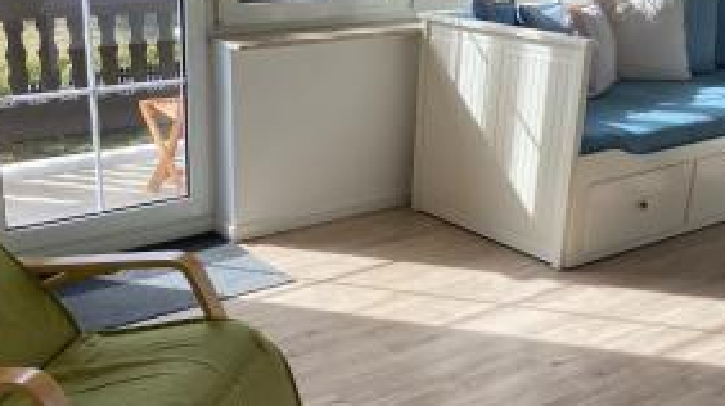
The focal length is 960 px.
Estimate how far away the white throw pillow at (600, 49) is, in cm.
384.0
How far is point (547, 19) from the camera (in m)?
3.652
